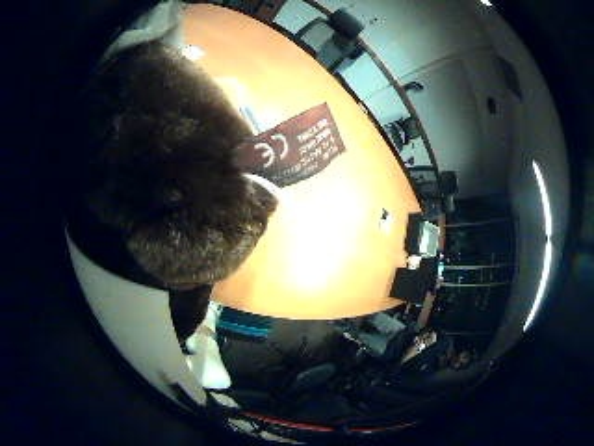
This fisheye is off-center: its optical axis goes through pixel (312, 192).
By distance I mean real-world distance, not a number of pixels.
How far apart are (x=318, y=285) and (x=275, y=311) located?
21.9 cm

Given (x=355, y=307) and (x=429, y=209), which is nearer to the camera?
(x=355, y=307)

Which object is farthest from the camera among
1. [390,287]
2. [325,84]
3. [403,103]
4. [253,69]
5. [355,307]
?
[403,103]

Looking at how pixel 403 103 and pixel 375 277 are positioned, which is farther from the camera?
pixel 403 103

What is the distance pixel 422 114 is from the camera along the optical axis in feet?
6.345

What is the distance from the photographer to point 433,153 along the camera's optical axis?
236.2cm

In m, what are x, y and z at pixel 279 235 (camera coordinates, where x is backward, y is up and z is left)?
(-0.492, -0.165, 0.124)

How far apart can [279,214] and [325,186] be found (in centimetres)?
25.9

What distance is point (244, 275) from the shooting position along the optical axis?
394mm

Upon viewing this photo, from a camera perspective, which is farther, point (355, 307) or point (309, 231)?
point (355, 307)

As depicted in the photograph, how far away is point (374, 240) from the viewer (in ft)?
2.742

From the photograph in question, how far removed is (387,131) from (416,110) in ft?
2.511

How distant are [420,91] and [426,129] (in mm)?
768

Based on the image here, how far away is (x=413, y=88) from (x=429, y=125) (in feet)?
2.623

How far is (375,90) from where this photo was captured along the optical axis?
81.20 inches

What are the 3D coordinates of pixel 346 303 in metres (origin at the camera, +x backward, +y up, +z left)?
(-0.634, -0.640, -0.187)

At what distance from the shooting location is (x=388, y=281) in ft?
3.026

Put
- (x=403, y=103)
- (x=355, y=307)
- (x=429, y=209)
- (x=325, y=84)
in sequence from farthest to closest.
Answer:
(x=429, y=209) → (x=403, y=103) → (x=325, y=84) → (x=355, y=307)

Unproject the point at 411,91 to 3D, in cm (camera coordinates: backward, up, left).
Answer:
(-174.9, 170.4, -170.4)

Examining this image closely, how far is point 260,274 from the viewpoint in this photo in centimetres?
42.8

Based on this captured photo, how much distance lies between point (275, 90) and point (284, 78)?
0.120 metres

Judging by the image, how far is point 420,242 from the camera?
104.5 cm

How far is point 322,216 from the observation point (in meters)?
0.616
